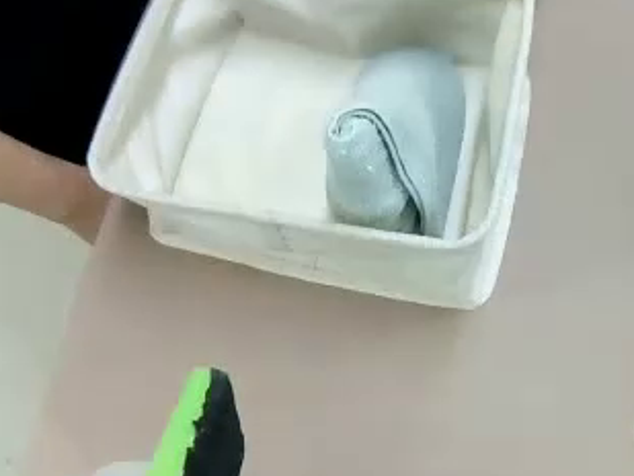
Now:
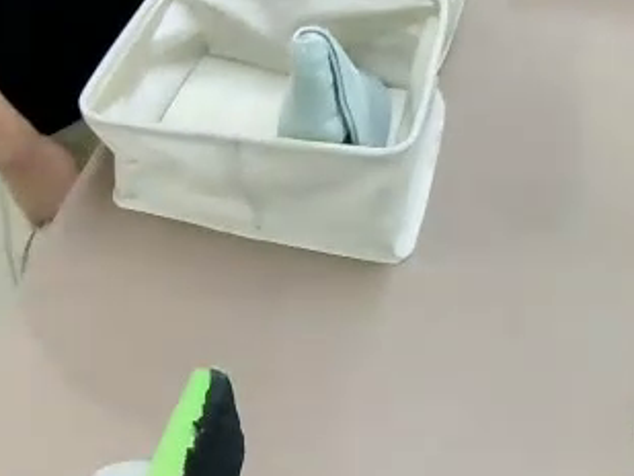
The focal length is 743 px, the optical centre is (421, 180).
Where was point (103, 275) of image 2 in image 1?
[148, 328]
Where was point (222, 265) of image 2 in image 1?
[277, 313]
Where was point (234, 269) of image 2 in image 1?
[291, 318]
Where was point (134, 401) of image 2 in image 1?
hidden
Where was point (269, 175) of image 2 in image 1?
[320, 245]
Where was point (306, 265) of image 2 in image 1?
[372, 312]
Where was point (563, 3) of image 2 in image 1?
out of view
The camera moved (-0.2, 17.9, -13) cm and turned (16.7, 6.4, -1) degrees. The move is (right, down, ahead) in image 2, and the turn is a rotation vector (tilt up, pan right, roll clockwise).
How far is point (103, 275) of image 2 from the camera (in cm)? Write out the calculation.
In image 1: (148, 328)
Lens distortion: too large to triangulate
Depth ≈ 59.5 cm
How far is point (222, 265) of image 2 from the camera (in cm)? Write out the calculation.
In image 1: (277, 313)
Lens distortion: small
Without the rotation = (277, 313) rotated by (-16.7, -6.4, 1) degrees = (163, 561)
Parallax in y = 561 − 265 = 296 px
Pixels from centre = 561 − 180 = 381 px
Depth = (focal length × move down − pixels from centre × move ahead) / parallax = (743 × 17.9 − 381 × (-13)) / 296 = (13299.7 − (-4953)) / 296 = 18252.7 / 296 = 61.7 cm
